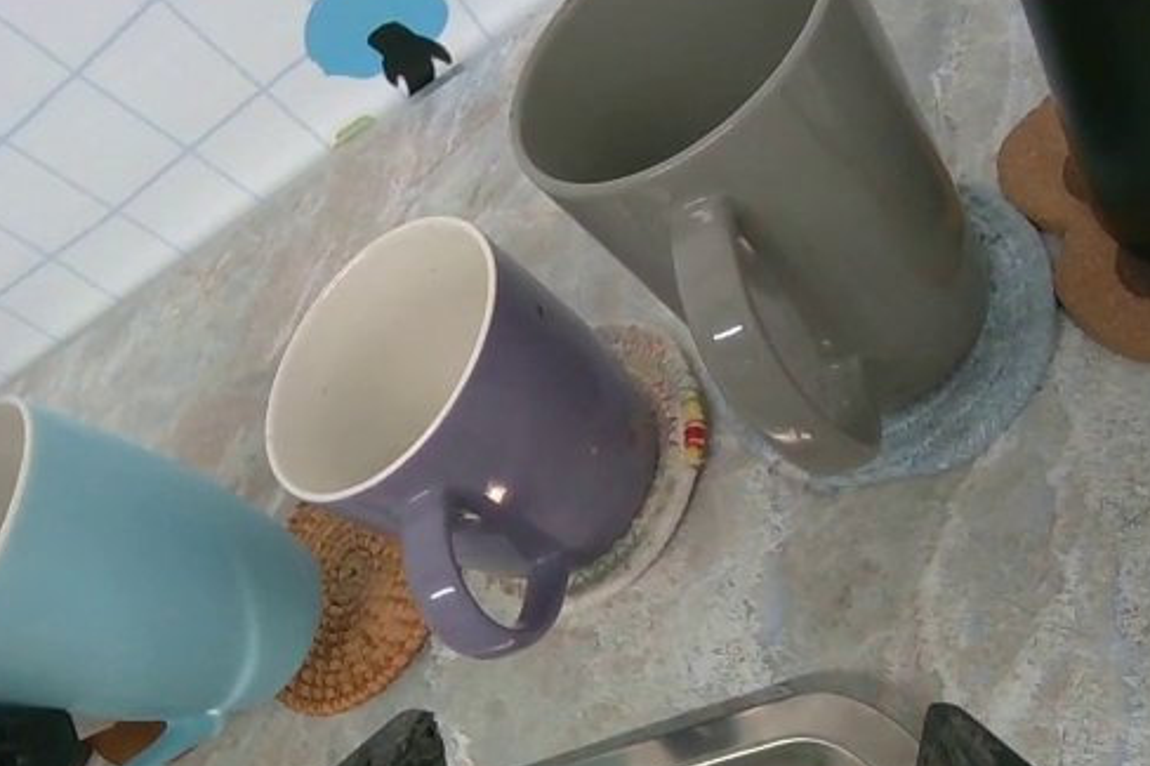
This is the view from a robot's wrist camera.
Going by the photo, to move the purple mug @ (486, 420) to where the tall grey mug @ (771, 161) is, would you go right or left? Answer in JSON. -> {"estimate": "right"}
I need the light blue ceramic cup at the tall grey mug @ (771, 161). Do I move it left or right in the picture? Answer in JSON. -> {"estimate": "right"}
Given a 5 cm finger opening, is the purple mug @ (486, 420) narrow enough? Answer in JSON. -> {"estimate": false}
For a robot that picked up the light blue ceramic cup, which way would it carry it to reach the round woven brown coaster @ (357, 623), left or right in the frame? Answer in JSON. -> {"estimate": "right"}
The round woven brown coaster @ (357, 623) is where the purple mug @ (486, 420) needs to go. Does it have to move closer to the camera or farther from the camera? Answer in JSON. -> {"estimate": "farther"}
